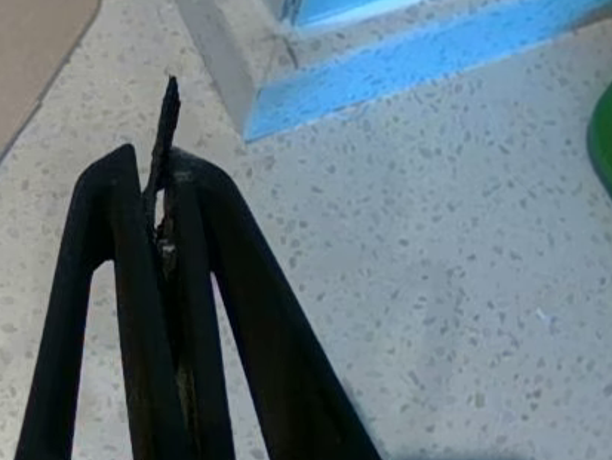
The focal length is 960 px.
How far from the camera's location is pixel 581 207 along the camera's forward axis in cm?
38.9

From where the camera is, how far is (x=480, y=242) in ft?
1.233

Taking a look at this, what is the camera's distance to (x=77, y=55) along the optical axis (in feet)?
1.235

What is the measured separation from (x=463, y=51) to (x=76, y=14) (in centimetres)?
15.2

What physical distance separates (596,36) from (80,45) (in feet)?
0.681

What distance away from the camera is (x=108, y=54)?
379 millimetres

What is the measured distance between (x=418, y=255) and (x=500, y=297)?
3.2 centimetres

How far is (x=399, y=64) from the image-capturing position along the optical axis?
365 millimetres

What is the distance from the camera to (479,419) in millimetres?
351

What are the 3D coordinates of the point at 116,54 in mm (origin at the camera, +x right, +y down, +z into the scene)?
(-77, -72, 380)

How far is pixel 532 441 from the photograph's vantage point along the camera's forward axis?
0.352 m

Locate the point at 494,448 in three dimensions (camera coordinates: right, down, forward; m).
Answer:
(0.060, 0.074, 0.348)

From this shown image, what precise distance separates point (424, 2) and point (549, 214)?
0.095 metres

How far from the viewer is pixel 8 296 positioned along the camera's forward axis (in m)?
0.334

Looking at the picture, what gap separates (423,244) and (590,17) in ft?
0.391

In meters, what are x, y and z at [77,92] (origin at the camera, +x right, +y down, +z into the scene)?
(-0.091, -0.055, 0.370)

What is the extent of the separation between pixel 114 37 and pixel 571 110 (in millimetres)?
181

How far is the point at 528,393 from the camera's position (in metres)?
0.358
